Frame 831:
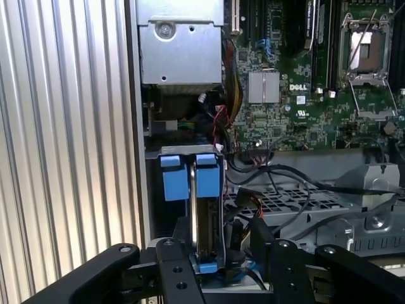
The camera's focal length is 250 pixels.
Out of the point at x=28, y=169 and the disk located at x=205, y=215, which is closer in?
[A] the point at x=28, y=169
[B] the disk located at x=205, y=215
B
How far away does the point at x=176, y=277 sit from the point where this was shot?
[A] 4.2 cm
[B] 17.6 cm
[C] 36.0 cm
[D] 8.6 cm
D
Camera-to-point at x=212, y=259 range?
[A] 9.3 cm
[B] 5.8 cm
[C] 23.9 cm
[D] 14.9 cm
C
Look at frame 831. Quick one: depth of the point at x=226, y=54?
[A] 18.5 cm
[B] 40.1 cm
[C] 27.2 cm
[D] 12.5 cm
C
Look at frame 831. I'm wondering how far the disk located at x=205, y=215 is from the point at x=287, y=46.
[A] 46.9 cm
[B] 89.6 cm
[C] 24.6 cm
C
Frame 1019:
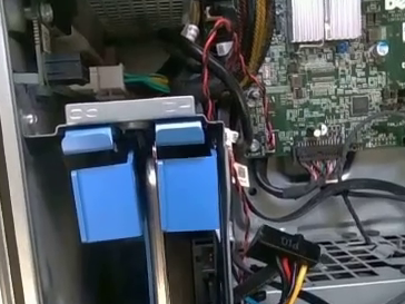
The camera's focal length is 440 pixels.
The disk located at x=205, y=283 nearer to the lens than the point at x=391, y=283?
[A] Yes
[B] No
A
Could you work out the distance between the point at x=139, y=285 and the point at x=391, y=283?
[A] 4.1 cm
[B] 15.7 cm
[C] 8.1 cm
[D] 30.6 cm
B
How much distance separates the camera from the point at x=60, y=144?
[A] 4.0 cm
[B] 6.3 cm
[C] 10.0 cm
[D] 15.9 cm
D
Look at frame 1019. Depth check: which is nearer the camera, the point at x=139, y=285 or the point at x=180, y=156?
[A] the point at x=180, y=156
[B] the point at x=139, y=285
A
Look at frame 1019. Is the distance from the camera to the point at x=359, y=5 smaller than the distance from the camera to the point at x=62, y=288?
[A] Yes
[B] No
B
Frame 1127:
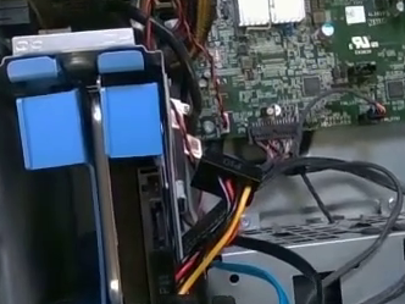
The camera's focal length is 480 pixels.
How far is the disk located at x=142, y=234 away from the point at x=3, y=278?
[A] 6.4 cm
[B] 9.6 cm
A
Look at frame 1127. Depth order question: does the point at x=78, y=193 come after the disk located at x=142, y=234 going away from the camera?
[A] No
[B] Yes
B
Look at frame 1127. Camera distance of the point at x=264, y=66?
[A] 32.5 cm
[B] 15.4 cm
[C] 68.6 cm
A
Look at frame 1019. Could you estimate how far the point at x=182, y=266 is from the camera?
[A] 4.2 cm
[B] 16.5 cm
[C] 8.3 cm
B
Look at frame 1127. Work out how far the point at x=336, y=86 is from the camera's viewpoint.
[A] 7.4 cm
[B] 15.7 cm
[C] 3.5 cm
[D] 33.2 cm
D
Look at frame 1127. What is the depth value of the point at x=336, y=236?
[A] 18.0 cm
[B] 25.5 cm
B
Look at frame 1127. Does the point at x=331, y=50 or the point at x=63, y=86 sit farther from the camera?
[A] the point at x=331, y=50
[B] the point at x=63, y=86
A
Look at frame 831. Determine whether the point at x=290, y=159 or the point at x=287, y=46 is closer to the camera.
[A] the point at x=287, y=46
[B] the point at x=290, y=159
A
